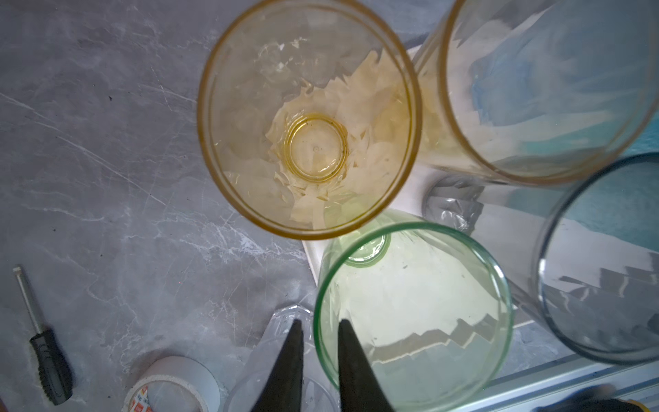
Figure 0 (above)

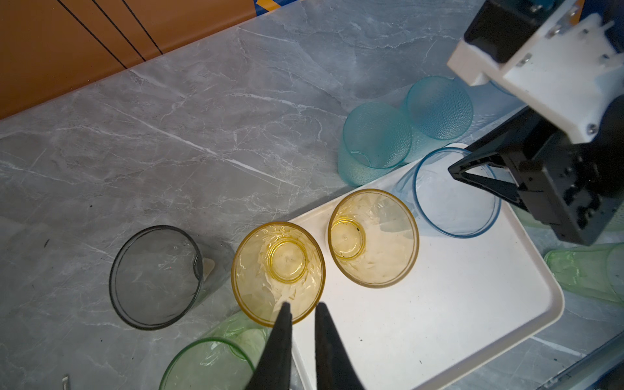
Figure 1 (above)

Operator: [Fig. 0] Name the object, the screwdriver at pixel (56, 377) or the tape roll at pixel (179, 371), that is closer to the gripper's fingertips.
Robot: tape roll
